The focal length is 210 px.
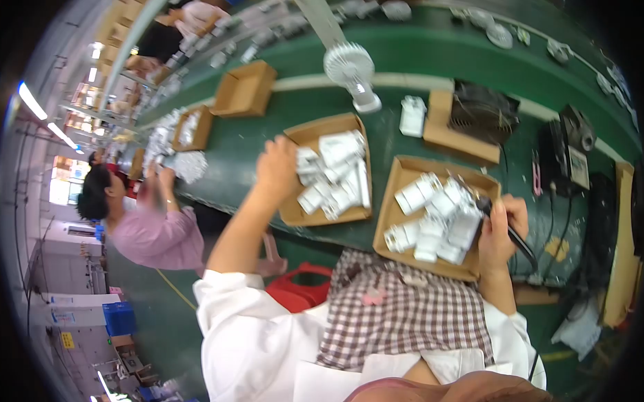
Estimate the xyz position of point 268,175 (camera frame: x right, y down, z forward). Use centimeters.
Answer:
(-9.7, -4.6, 37.5)

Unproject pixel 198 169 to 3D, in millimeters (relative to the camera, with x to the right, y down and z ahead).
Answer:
(-474, -123, 712)

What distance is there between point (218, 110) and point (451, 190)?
28.35 inches

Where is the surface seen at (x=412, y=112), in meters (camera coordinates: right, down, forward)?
(0.203, -0.201, 0.422)

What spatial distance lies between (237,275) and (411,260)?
317 mm

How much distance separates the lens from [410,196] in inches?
15.81

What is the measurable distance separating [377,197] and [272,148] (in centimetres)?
23.5

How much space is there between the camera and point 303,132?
1.545ft

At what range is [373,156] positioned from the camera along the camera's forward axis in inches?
17.92

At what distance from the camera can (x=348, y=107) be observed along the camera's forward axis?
0.606 meters

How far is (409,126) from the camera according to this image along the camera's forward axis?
41.6cm

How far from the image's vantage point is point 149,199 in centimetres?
69.8

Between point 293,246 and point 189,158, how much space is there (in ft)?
2.786

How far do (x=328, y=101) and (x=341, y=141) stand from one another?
8.77 inches

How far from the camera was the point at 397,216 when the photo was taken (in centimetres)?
41.1

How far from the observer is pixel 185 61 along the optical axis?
4.272ft

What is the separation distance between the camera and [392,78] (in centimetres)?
44.5

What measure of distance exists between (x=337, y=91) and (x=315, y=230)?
42.3cm
